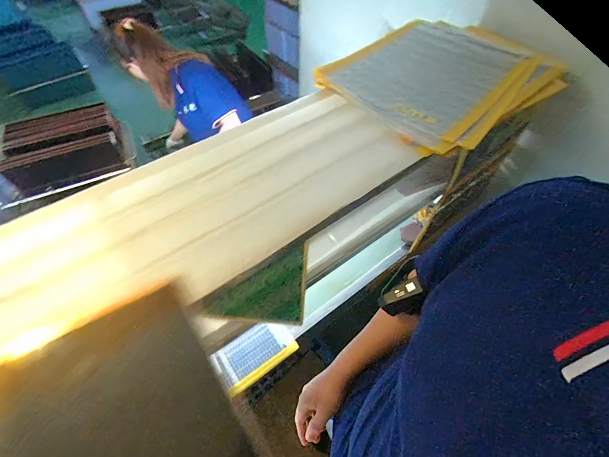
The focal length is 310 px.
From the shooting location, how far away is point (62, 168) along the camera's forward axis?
1.574 metres

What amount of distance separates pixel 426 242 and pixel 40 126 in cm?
185.4

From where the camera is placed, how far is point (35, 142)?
1.488m

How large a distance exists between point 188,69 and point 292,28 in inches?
31.55

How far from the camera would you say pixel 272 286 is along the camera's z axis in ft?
2.172

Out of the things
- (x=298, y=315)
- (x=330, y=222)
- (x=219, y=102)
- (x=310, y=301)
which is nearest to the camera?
(x=330, y=222)

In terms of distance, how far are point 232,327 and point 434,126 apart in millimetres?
577

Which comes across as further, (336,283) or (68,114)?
(68,114)

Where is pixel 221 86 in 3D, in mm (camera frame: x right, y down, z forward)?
(-339, -579, 1268)

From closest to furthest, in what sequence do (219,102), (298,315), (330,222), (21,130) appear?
1. (330,222)
2. (298,315)
3. (219,102)
4. (21,130)

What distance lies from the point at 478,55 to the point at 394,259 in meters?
0.630

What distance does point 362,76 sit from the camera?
2.421 ft

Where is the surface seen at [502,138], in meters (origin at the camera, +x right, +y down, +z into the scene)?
(0.553, -0.251, 0.871)

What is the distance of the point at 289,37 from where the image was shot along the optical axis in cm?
178.1

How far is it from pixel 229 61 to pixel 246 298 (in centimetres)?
187.8

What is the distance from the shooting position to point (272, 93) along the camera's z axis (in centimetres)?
220.4

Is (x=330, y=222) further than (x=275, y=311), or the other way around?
(x=275, y=311)

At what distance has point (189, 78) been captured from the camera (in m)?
1.207

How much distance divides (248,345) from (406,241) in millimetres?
623

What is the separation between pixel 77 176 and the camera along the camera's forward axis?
1.610 meters

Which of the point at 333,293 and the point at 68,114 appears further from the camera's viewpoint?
the point at 68,114

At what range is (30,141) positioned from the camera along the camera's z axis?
4.851ft

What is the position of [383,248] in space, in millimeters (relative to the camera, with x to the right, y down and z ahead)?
(277, 69, 1088)
